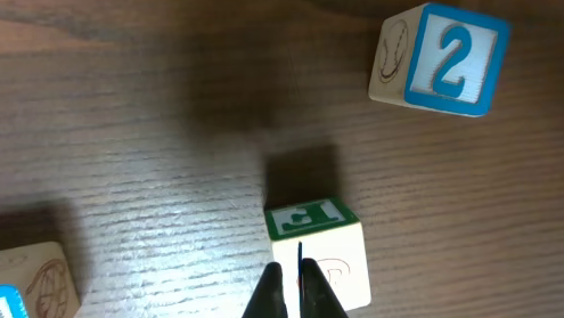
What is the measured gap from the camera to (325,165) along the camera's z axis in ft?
0.47

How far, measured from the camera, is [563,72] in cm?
14.9

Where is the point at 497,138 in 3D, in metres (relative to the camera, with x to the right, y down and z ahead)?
(0.089, -0.008, 0.151)

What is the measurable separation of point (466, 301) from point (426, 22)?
0.412 ft

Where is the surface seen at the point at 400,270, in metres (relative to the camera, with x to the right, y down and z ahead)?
(0.050, 0.047, 0.157)

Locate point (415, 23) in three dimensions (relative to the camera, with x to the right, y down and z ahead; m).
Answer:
(0.040, -0.040, 0.109)

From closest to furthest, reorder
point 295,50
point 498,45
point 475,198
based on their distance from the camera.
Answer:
1. point 498,45
2. point 295,50
3. point 475,198

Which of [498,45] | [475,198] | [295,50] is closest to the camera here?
[498,45]

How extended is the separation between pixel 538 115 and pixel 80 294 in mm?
196

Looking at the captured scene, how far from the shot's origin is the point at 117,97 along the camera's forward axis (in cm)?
12.7

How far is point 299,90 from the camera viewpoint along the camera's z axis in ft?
0.45

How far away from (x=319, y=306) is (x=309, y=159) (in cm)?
7.7

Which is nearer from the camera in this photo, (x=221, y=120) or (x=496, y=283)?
(x=221, y=120)

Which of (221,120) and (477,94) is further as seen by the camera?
(221,120)

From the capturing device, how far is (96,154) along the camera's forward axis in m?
0.13

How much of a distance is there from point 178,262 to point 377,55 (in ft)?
0.35

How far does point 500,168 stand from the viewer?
154mm

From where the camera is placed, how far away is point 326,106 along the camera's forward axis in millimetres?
138

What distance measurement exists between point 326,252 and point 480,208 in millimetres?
81

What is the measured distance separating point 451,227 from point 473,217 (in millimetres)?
11

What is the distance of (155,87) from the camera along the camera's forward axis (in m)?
0.13

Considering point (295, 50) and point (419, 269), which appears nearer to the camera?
point (295, 50)

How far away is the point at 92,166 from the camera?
0.429ft
